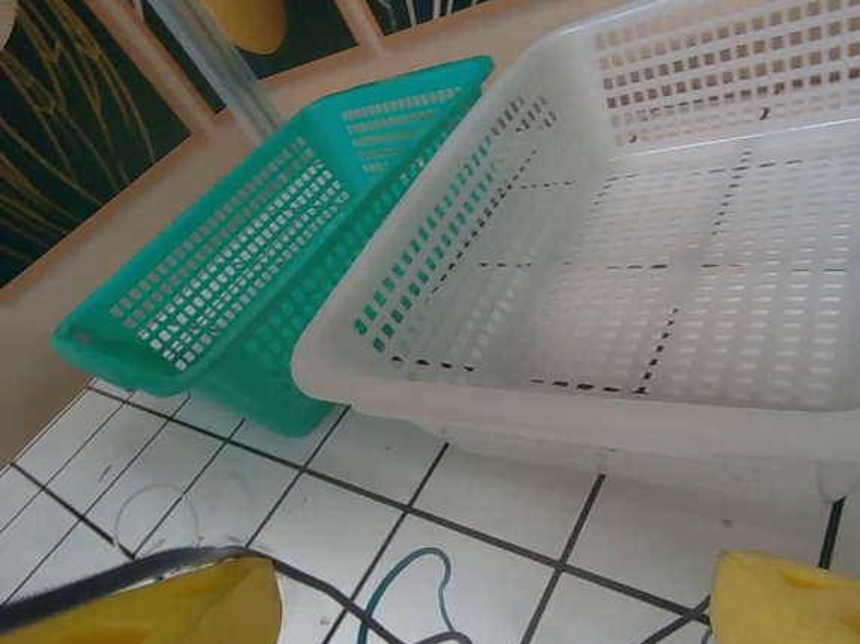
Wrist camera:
In this picture, the white basket seen at [681, 247] is left of the gripper or right?
right
How far ahead of your fingertips is the white basket seen at [681, 247], counting only the way the gripper faces in inches?
11.8
